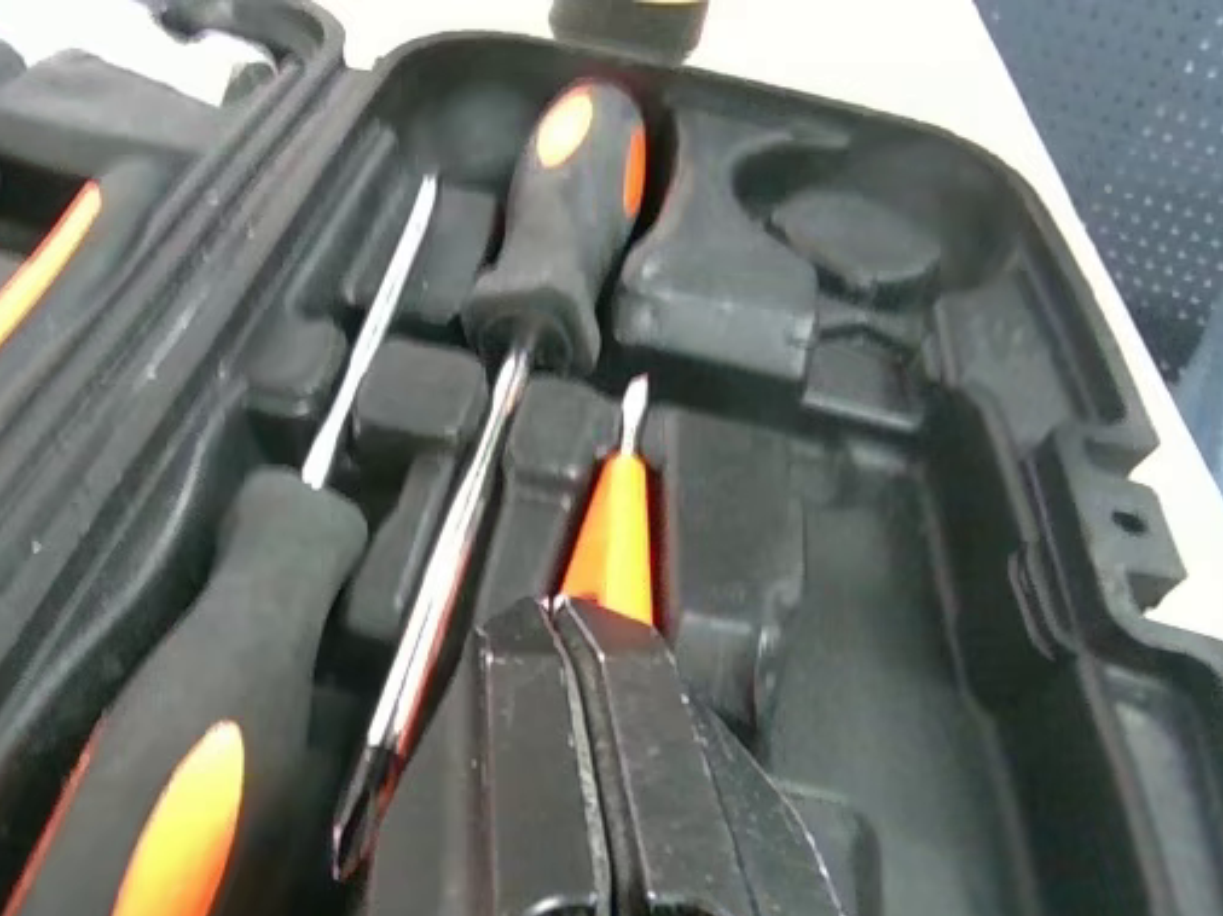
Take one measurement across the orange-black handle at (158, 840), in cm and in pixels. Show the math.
True size ≈ 2.6 cm
Opposite edges: (64, 795), (299, 909)
Size in the image = sqrt((299 - 64)^2 + (909 - 795)^2) = 261 px
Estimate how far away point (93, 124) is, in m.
0.17
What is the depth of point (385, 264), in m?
0.17
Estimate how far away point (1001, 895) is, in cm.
11.7
